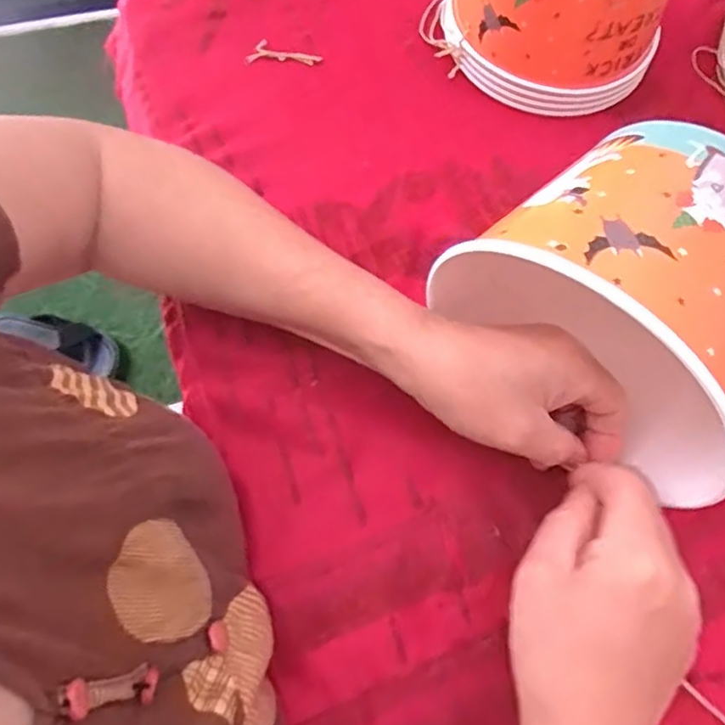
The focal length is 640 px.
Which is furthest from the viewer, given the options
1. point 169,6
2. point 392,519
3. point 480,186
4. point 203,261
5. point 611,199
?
point 169,6

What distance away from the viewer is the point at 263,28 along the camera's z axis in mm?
462

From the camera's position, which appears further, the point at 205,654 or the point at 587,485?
the point at 587,485

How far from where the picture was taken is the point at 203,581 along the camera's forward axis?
28.9cm

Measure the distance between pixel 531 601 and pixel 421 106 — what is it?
33.5 cm

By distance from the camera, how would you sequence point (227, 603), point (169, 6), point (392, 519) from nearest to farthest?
1. point (227, 603)
2. point (392, 519)
3. point (169, 6)

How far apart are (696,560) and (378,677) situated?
0.177 metres

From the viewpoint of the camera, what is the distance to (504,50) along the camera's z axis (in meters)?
0.414

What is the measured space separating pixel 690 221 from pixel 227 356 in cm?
26.8

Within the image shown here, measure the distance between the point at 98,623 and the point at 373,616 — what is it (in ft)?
0.484

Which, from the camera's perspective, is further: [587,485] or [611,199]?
[587,485]

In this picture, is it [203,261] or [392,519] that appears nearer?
[203,261]

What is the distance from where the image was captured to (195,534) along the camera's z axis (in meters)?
0.297

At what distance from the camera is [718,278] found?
0.249 m

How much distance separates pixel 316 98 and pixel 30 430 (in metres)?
0.306

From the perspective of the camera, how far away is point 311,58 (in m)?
0.457

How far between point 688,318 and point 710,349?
0.59 inches

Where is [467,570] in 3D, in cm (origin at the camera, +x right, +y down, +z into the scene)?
(5.8, 10.6, 35.6)

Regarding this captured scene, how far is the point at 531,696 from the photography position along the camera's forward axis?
26.6 cm

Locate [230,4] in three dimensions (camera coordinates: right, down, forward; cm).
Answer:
(-10.3, -28.3, 47.3)

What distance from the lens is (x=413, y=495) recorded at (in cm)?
36.7

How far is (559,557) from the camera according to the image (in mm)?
285

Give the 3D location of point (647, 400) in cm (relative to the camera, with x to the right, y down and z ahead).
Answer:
(14.8, 1.8, 32.3)
